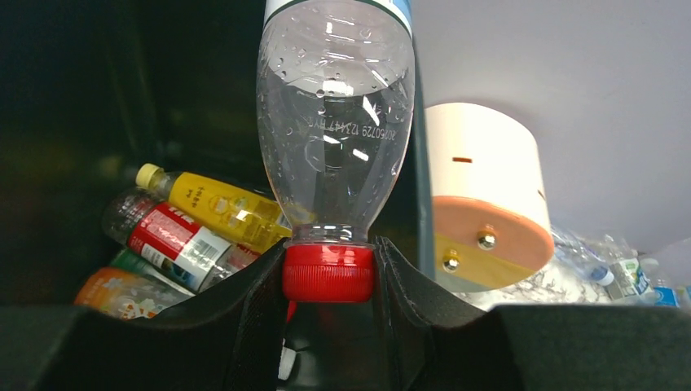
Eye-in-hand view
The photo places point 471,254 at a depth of 450 mm.
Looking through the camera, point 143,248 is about 363 mm away.
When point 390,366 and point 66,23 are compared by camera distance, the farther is point 66,23.
